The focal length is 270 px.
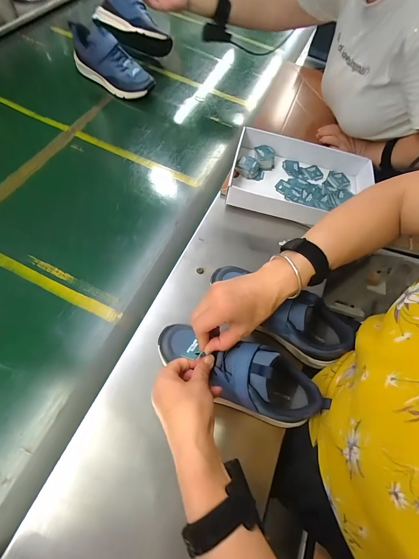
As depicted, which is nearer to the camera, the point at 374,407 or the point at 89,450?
the point at 374,407

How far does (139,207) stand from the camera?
577mm

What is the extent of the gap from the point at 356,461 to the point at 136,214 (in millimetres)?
528

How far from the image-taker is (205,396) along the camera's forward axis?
0.920 feet

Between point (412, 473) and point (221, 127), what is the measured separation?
77.2cm

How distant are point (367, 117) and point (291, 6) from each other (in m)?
0.315

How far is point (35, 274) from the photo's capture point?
0.474 metres

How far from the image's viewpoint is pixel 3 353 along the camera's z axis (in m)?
0.411

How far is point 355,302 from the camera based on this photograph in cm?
115.8

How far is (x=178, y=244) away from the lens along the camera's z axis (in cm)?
52.4

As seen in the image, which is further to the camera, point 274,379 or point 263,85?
point 263,85

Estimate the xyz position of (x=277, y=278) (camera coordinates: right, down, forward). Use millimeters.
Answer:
(82, -1, 323)

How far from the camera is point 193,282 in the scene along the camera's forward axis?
0.478 metres

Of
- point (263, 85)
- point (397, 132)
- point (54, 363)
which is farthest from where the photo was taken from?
point (263, 85)

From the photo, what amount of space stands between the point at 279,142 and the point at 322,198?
157 millimetres

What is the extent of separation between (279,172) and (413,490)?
0.578 m

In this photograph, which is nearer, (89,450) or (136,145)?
(89,450)

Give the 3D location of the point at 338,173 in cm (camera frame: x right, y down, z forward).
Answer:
(29.7, -24.6, 62.0)

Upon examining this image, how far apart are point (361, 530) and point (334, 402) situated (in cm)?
11.0

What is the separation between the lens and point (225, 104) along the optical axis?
774 millimetres

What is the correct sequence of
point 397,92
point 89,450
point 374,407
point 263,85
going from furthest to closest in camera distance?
point 263,85 > point 397,92 > point 89,450 > point 374,407

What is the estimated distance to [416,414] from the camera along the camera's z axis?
18.2cm

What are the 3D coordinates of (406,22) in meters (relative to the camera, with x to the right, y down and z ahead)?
(0.354, -0.462, 0.484)
